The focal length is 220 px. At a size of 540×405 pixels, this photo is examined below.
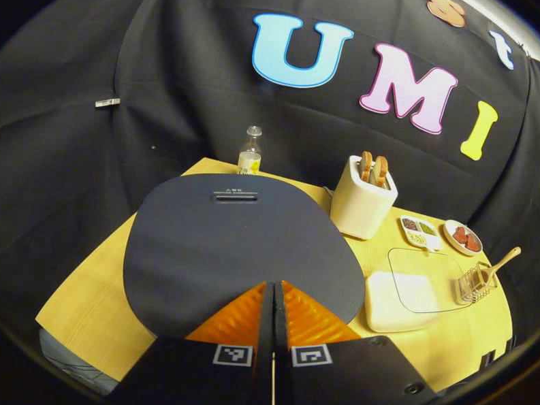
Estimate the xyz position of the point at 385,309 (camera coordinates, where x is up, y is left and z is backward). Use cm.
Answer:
(-23.0, -21.2, -31.7)

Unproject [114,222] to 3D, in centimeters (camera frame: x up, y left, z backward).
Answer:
(-11.5, 70.3, -79.4)

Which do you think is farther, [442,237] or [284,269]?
[442,237]

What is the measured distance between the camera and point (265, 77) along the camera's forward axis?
58.3cm

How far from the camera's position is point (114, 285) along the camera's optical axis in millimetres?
290

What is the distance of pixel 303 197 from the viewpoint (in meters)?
0.245

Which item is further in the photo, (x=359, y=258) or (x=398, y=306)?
(x=359, y=258)

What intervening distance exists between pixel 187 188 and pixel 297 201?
0.409 feet

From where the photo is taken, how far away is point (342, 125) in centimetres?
65.3

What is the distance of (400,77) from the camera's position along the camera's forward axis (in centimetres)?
52.7

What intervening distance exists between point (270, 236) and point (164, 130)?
0.709 metres

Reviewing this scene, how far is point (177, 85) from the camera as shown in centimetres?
59.6

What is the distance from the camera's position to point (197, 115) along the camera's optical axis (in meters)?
0.656

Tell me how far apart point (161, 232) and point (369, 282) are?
0.387 metres

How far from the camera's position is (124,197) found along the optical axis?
0.821 m

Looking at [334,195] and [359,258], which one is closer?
[359,258]

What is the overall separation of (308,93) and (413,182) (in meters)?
0.559
